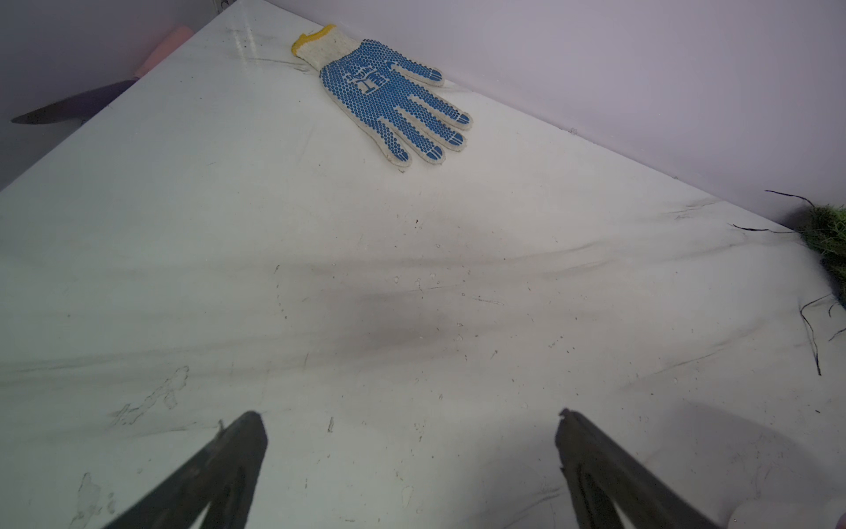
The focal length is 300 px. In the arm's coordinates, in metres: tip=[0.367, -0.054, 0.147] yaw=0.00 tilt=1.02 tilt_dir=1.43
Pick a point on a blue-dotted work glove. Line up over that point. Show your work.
Blue-dotted work glove: at (389, 95)
Going straight down, the gripper lands at: (374, 438)
Offset right in the image: about -0.008 m, ignoring height (the point only appears right of the landing spot because of the viewpoint)
Offset up in the image: about 0.331 m
Image right, in the arm's axes = (cos(yaw), sin(yaw)) = (cos(0.00), sin(0.00)) = (1.000, 0.000)
Image up, in the arm's axes = (-sin(yaw), cos(yaw)) = (0.000, 1.000)
Move = offset right * image right + offset up * image up = -0.008 * (1.000, 0.000) + 0.331 * (0.000, 1.000) = (-0.008, 0.331) m
Target = tip + move = (0.367, -0.054) + (-0.008, 0.331) = (0.359, 0.277) m
Distance to move = sqrt((-0.008)^2 + 0.331^2) = 0.331 m
Lined up before moving (within 0.02 m)? 0.331 >= 0.02, so no
